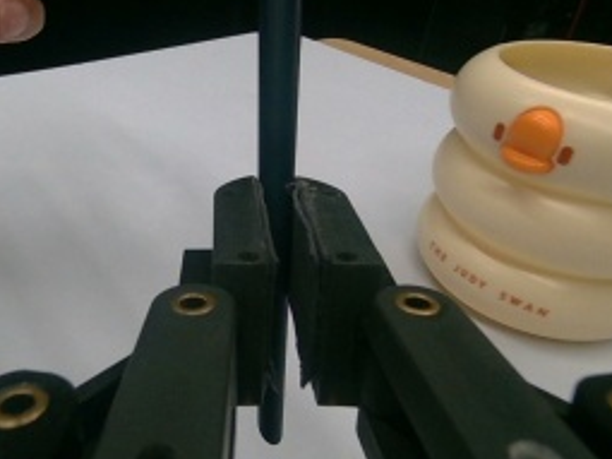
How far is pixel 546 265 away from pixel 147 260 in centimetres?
16.4

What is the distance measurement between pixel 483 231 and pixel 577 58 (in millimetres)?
96

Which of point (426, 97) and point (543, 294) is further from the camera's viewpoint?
point (426, 97)

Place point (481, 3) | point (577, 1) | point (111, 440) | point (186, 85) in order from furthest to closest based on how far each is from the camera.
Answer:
point (577, 1) → point (481, 3) → point (186, 85) → point (111, 440)

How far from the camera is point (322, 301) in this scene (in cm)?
7.8

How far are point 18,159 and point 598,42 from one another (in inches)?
68.84

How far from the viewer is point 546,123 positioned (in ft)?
0.59

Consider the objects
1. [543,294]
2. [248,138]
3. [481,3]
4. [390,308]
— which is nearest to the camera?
[390,308]

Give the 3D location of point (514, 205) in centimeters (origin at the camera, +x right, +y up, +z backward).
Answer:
(7.4, 0.9, -19.9)

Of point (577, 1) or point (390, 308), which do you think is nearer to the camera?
point (390, 308)

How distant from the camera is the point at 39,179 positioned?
0.28 meters

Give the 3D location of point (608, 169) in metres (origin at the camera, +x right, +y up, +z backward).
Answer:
(0.094, 0.019, -0.178)

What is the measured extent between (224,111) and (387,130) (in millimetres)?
122

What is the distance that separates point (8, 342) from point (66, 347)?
0.02 metres

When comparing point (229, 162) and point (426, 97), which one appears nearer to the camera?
point (229, 162)

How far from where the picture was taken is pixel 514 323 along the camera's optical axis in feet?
0.72

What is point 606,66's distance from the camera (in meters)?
0.24

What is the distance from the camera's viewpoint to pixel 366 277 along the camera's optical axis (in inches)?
3.05

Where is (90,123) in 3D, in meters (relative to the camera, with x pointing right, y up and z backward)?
(-0.152, 0.074, -0.348)

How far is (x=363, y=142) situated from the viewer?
0.37 meters

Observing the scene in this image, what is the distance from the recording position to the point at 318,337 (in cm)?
8.1

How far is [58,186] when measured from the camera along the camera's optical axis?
280 millimetres

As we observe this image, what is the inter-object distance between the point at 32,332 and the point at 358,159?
0.23 m
